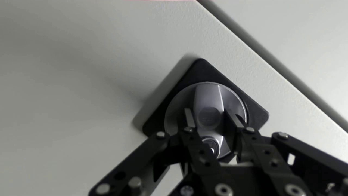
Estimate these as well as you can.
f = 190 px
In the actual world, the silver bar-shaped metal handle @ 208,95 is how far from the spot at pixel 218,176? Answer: About 0.088 m apart.
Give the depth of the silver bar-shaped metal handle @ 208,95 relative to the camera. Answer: Roughly 0.158 m.
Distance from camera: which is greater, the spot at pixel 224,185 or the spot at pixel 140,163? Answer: The spot at pixel 140,163.
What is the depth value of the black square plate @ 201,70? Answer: Its depth is about 0.159 m.
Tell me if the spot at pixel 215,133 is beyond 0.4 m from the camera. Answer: No
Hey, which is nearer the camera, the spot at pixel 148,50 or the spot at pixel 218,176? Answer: Going with the spot at pixel 218,176.
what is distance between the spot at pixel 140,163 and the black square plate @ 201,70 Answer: About 0.096 m.
